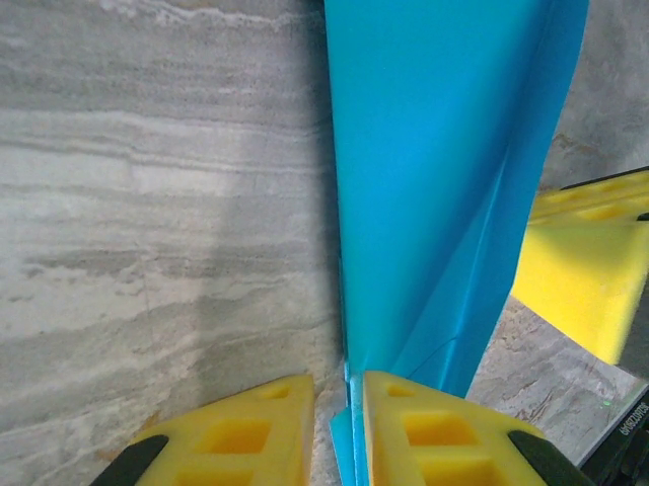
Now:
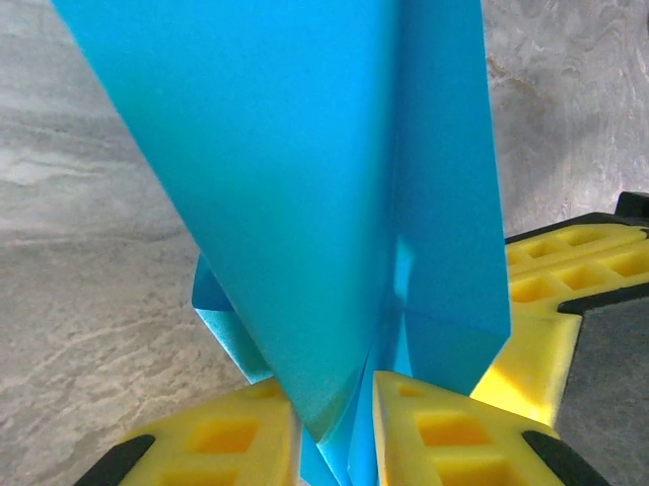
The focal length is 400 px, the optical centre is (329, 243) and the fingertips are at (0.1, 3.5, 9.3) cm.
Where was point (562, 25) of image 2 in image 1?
[622, 91]
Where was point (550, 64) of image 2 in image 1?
[612, 125]
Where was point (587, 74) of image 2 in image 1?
[646, 126]
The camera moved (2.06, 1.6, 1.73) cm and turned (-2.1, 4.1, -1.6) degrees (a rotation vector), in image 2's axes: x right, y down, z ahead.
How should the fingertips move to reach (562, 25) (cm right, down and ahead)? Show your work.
Match in image 1: (622, 91)
Lens distortion: small
Without the rotation = (622, 91) rotated by (2.1, -4.1, 1.6) degrees = (588, 89)
Disparity in y = 89 - 25 = 64 px
Pixels from centre = 89 - 243 = -154 px
Depth = (focal length × move down - pixels from centre × move ahead) / disparity = (400 × 1.6 - (-154) × 1.73) / 64 = (640 - (-266.42)) / 64 = 906.42 / 64 = 14.2 cm
Right of the camera ≈ 8.4 cm
Down from the camera ≈ -7.9 cm
From the fingertips = (right, down, depth) - fingertips = (8.4, -7.9, 14.2) - (0.1, 3.5, 9.3) = (8.3, -11.4, 4.9) cm
Between the fingers? no
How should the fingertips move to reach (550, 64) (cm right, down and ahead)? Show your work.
Match in image 1: (612, 125)
Lens distortion: small
Without the rotation = (612, 125) rotated by (2.1, -4.1, 1.6) degrees = (577, 122)
Disparity in y = 122 - 64 = 58 px
Pixels from centre = 122 - 243 = -121 px
Depth = (focal length × move down - pixels from centre × move ahead) / disparity = (400 × 1.6 - (-121) × 1.73) / 58 = (640 - (-209.33)) / 58 = 849.33 / 58 = 14.6 cm
Right of the camera ≈ 8.2 cm
Down from the camera ≈ -6.7 cm
From the fingertips = (right, down, depth) - fingertips = (8.2, -6.7, 14.6) - (0.1, 3.5, 9.3) = (8.1, -10.2, 5.3) cm
Between the fingers? no
